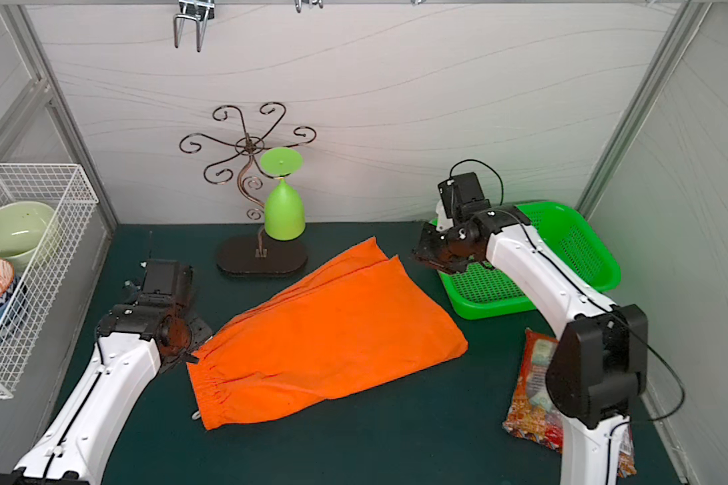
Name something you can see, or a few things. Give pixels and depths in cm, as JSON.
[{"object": "dark metal scroll cup stand", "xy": [261, 255], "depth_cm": 115.0}, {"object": "green plastic goblet", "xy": [285, 219], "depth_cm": 94.0}]
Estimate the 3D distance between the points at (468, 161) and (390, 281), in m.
0.402
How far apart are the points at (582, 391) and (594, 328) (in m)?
0.074
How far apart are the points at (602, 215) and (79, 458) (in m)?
1.219
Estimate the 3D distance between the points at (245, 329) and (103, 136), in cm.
53.8
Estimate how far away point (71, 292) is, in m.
1.105
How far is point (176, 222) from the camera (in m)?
1.256
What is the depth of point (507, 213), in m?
0.702
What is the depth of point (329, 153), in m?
1.093
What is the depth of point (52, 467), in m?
0.427
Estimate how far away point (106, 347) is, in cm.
54.3
